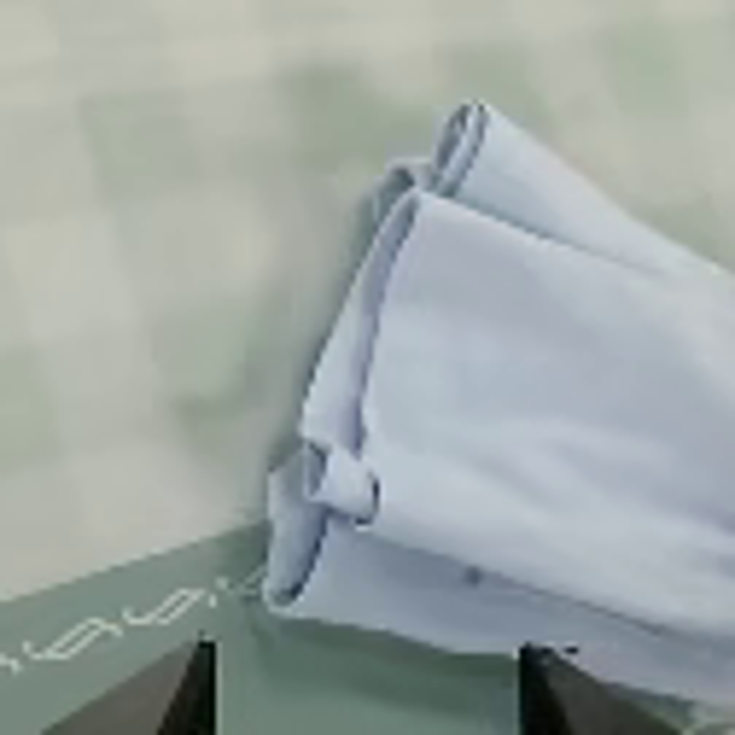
Q1. Let me know the depth of the spot at pixel (x=61, y=183). Report lengths in inches.
A1. 18.7 inches

Q2. Note to self: check how much farther the spot at pixel (x=732, y=207) is from the camera than the spot at pixel (x=726, y=592). Report lengths in inches.
A2. 4.6 inches

Q3. What distance is there between the spot at pixel (x=61, y=183) and the spot at pixel (x=78, y=312) in inches?
A3. 1.7 inches

